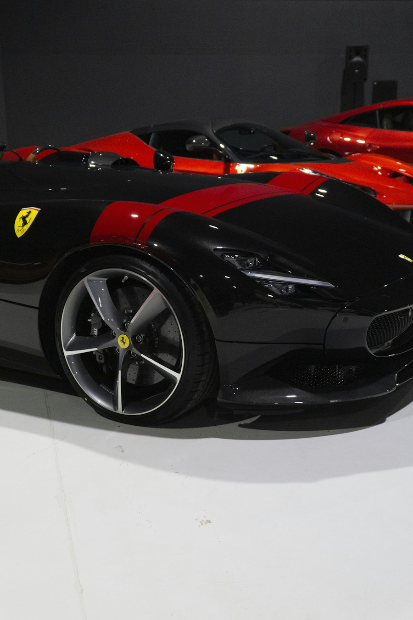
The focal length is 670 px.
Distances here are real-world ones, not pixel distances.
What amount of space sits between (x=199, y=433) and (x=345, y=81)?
29.6 feet

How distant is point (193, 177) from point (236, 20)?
7.98 meters

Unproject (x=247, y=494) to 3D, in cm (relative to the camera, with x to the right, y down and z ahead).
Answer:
(11, 50, 180)

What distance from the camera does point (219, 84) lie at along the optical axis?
9952 mm

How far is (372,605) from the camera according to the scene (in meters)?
1.42

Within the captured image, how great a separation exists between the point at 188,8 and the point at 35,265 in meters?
8.53

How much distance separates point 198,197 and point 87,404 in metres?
0.81

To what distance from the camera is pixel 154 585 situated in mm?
1492

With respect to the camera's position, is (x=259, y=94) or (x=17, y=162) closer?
(x=17, y=162)

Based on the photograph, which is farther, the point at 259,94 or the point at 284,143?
the point at 259,94

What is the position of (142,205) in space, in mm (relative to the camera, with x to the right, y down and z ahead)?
(-202, -333, 2112)

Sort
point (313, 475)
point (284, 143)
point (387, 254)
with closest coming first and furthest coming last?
point (313, 475) → point (387, 254) → point (284, 143)

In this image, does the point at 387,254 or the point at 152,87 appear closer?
the point at 387,254

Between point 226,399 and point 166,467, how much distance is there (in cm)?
26

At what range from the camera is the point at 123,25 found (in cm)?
954

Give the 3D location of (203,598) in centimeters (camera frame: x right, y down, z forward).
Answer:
(-1, 62, 145)

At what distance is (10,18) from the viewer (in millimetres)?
9279

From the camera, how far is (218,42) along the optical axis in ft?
32.0

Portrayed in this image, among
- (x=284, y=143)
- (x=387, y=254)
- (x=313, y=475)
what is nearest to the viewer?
(x=313, y=475)

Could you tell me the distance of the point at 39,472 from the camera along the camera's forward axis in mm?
1928

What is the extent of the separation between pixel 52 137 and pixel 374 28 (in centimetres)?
508

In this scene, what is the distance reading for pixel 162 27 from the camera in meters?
9.61

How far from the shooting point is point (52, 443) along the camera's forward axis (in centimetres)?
208
